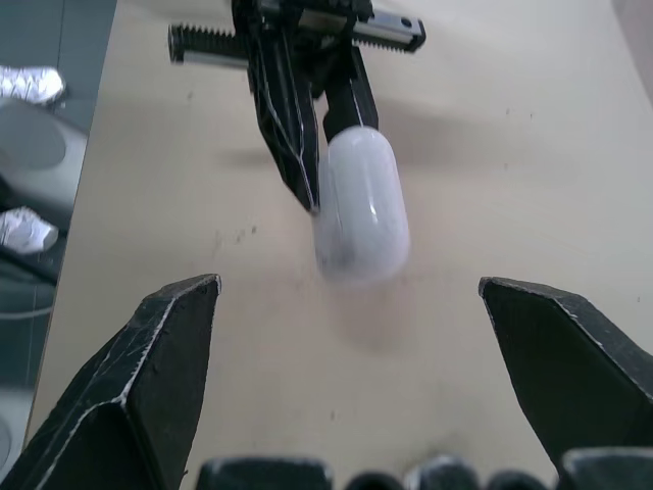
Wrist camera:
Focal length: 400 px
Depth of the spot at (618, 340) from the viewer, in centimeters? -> Roughly 6.6 cm.
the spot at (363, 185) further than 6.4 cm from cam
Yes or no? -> Yes
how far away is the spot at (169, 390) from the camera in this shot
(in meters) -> Roughly 0.069 m.
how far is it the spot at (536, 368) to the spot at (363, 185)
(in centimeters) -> roughly 6.8 cm
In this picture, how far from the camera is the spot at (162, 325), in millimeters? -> Close to 69 mm.
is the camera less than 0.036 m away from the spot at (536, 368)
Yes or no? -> No
